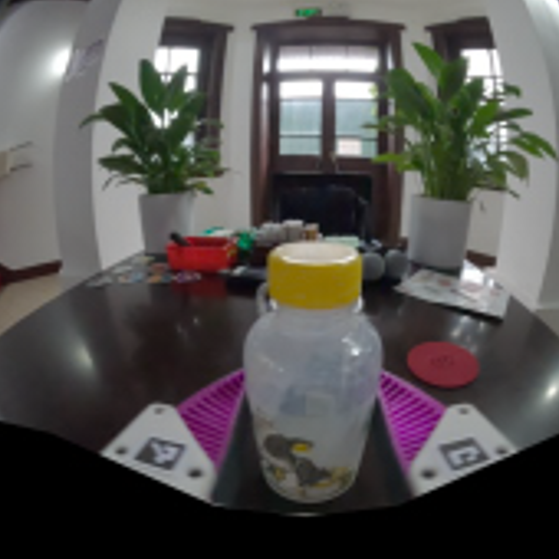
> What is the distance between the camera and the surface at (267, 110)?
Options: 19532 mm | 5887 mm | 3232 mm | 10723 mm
3232 mm
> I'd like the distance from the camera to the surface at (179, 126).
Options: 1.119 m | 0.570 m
0.570 m
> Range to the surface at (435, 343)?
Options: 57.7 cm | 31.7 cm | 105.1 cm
31.7 cm
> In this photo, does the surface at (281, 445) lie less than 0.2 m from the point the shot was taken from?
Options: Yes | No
Yes
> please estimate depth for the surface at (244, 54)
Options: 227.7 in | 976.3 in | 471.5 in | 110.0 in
110.0 in
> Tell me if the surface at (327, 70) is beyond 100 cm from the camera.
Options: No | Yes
Yes
